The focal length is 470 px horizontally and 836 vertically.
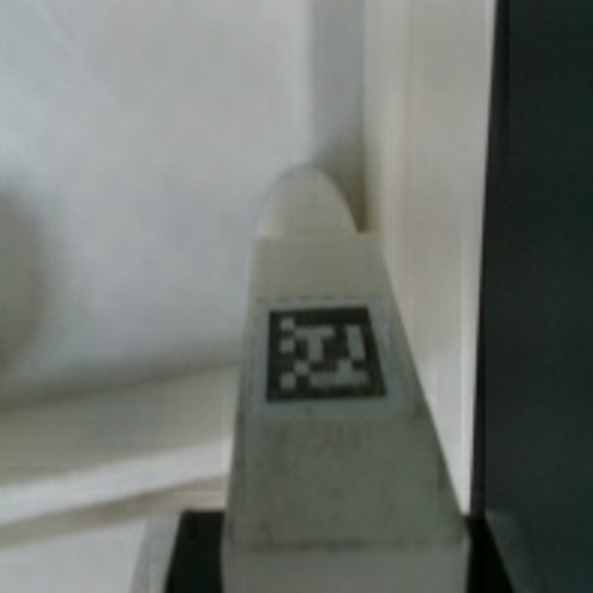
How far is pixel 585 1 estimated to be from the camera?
0.465 feet

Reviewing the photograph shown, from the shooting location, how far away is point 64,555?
137 mm

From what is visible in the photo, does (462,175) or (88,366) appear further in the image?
(88,366)

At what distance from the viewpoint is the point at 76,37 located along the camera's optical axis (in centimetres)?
13.1

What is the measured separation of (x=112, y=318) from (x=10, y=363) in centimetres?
3.3

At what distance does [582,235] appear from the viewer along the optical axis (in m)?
0.158

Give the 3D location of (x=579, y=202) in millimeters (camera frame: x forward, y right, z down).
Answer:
(156, 93, -17)

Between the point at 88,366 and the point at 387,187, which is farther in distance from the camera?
the point at 88,366

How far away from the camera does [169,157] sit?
0.459 ft

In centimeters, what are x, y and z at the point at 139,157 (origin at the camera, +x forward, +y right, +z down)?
(13.9, -4.6, -2.3)

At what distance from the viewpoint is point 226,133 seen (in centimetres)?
13.9

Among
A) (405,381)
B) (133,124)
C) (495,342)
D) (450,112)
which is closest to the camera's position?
(405,381)

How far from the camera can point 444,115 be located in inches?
4.59

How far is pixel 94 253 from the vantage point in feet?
0.473

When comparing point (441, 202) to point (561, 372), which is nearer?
point (441, 202)

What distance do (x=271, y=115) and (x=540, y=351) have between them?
0.347 ft

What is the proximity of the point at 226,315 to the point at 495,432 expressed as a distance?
10.0 centimetres

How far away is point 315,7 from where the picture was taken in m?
0.134

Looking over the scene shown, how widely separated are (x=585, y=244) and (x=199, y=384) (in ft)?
0.430

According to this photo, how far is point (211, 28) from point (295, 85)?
2.5 centimetres

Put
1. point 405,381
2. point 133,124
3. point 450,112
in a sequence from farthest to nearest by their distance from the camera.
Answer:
point 133,124, point 450,112, point 405,381

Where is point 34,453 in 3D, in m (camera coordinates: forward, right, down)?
(0.139, -0.076, 0.026)
